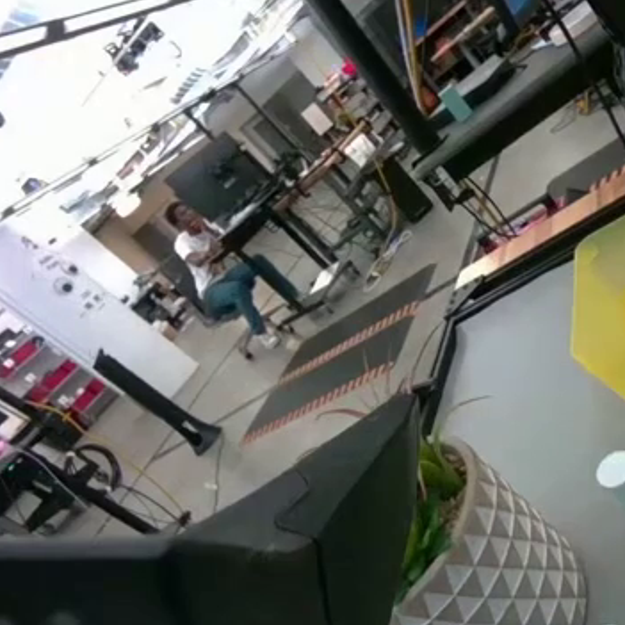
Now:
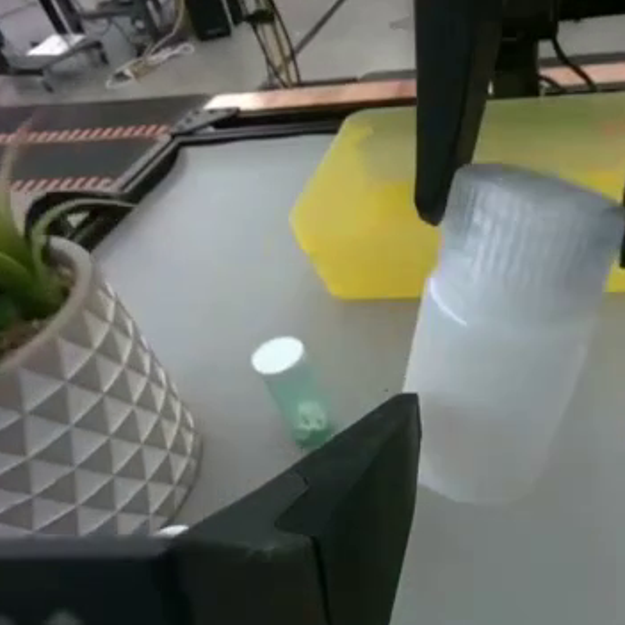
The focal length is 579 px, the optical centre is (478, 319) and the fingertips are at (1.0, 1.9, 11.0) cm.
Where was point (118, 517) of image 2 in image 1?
out of view
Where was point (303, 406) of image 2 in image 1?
out of view
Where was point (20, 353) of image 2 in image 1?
[459, 524]
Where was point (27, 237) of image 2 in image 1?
[428, 443]
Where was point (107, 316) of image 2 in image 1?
[492, 480]
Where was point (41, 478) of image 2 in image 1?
[496, 610]
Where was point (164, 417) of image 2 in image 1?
[550, 544]
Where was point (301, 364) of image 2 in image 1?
out of view
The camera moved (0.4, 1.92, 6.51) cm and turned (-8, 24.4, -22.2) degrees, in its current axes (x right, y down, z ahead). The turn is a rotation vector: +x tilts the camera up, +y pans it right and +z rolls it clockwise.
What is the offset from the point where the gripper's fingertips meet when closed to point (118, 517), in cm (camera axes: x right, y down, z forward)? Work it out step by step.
In image 1: out of view, so can't triangulate
Depth by eye ≈ 26.3 cm
Right of the camera ≈ -16.6 cm
Down from the camera ≈ 9.1 cm
Offset = (right, down, depth) - fingertips = (-16.6, 9.1, 26.3) - (1.0, 1.9, 11.0) = (-17.6, 7.2, 15.3) cm
Would the fingertips close on that exact spot? no
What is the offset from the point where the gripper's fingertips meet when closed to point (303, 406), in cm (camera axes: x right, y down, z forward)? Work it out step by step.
In image 1: out of view, so can't triangulate
Depth by eye ≈ 30.6 cm
Right of the camera = (x - centre x) · depth / focal length = (303 - 478) · 30.6 / 579 = -9.2 cm
Down from the camera = (y - centre y) · depth / focal length = (406 - 319) · 30.6 / 579 = 4.6 cm
Offset = (right, down, depth) - fingertips = (-9.2, 4.6, 30.6) - (1.0, 1.9, 11.0) = (-10.2, 2.7, 19.6) cm
Would the fingertips close on that exact spot? no
